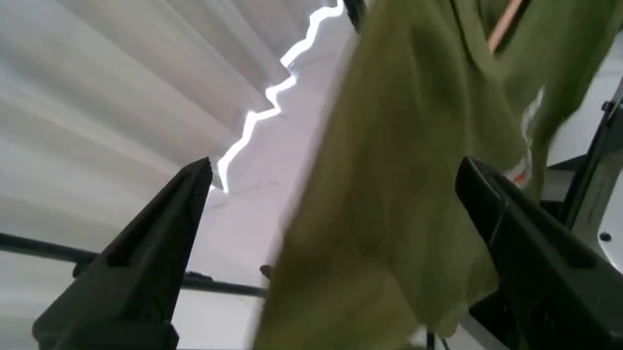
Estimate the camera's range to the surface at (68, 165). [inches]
About 39.3 in.

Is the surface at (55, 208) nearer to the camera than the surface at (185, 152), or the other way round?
The surface at (55, 208).

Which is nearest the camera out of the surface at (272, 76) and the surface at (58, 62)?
The surface at (58, 62).

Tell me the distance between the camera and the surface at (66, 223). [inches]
About 41.6 in.

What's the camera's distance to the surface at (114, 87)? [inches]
About 39.8 in.

